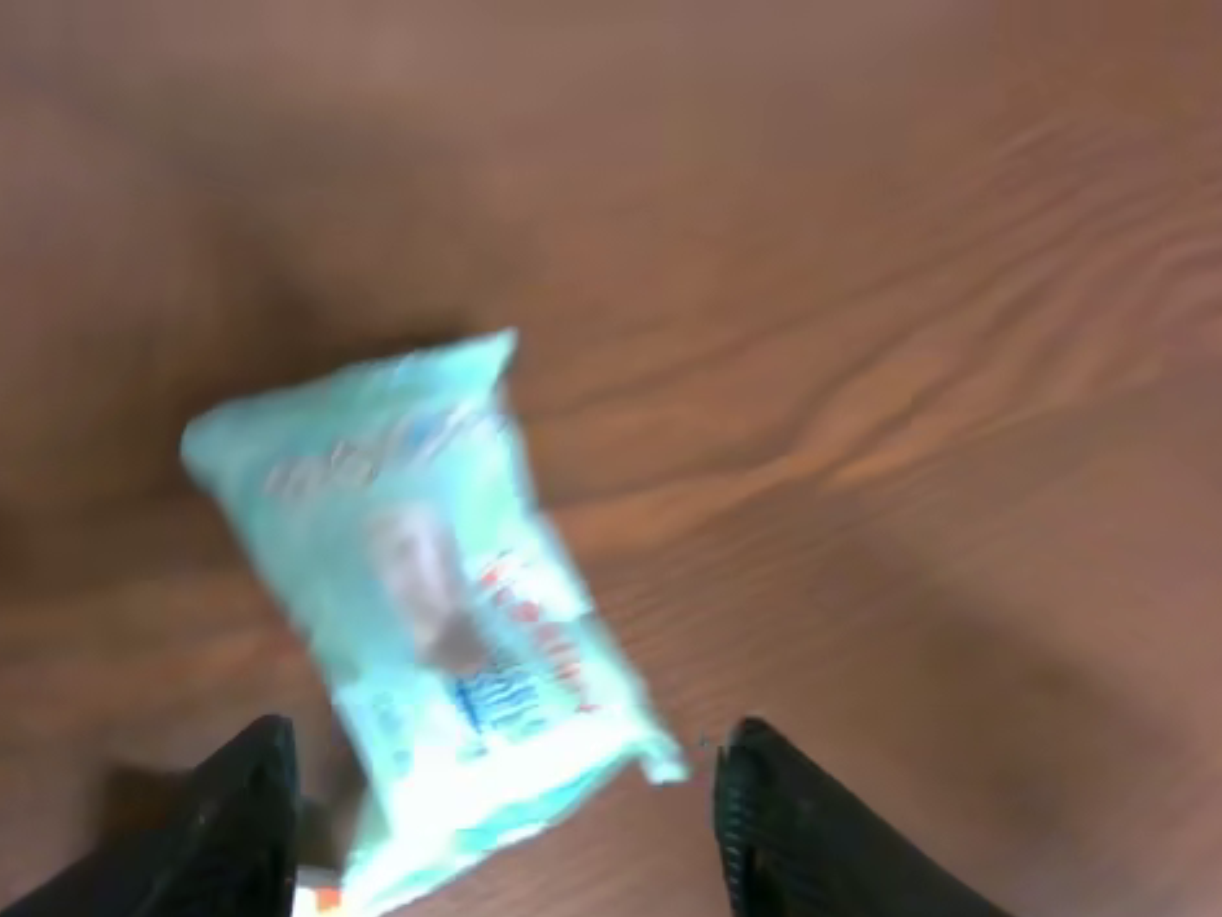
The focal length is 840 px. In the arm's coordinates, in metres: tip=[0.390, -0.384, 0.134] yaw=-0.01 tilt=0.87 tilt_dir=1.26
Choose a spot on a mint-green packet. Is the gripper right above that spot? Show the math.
Mint-green packet: pixel (420, 607)
Where the gripper would land: (323, 773)
Gap right in the picture ≈ 0.014 m
Gap up in the picture ≈ 0.036 m
Picture right, in the arm's axes = (cos(yaw), sin(yaw)) = (cos(-0.01), sin(-0.01)) = (1.000, -0.010)
Picture up, in the arm's axes = (-sin(yaw), cos(yaw)) = (0.010, 1.000)
Move = gap right × picture right + gap up × picture up = 0.014 × (1.000, -0.010) + 0.036 × (0.010, 1.000) = (0.014, 0.036) m
New position = tip + move = (0.390, -0.384) + (0.014, 0.036) = (0.404, -0.348) m
Distance to move = √(0.014² + 0.036²) = 0.039 m
Lined up (within 0.02 m)? 0.039 ≥ 0.02, so no
